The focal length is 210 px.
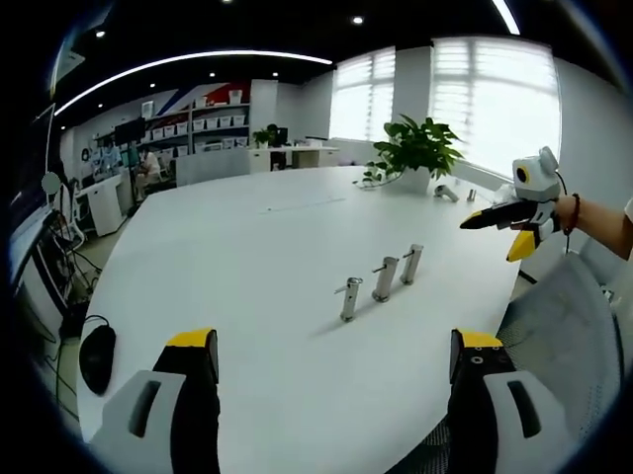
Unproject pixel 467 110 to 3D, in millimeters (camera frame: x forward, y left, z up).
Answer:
(1707, -1612, 1546)

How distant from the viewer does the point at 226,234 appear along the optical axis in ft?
1.421

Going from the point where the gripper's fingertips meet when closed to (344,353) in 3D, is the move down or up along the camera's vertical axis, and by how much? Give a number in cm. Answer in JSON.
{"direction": "down", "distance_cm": 6.6}

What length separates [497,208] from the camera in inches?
9.20

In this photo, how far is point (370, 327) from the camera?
24.4 cm

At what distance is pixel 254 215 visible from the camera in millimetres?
530

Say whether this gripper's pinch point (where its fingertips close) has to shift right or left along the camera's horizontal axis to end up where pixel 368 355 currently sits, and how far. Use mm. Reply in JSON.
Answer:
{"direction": "right", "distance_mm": 39}

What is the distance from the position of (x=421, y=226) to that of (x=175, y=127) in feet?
17.475

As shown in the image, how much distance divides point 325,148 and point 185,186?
8.981 ft

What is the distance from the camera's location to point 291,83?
14.131ft

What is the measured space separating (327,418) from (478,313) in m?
0.267

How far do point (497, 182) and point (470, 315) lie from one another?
7.551 feet

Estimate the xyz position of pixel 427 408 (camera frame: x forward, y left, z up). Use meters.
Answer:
(0.142, -0.097, -0.167)

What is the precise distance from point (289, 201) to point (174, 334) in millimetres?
520

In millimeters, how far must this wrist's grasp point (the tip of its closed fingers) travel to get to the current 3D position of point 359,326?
142

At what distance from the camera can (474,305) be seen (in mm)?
272

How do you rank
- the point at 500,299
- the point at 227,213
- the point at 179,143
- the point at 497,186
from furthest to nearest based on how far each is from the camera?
1. the point at 179,143
2. the point at 497,186
3. the point at 227,213
4. the point at 500,299

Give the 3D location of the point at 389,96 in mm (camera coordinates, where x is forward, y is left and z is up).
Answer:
(2615, -919, 2273)

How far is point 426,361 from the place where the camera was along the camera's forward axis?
194 millimetres

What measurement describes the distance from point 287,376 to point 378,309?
15.1cm

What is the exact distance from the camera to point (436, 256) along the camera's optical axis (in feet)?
1.332

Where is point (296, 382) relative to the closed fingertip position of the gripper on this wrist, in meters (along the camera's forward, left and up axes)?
(0.057, 0.038, -0.083)

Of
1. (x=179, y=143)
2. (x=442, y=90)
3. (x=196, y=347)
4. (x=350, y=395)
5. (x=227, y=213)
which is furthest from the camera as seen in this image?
(x=179, y=143)

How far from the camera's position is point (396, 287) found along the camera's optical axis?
31.3cm

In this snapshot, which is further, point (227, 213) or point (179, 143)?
point (179, 143)
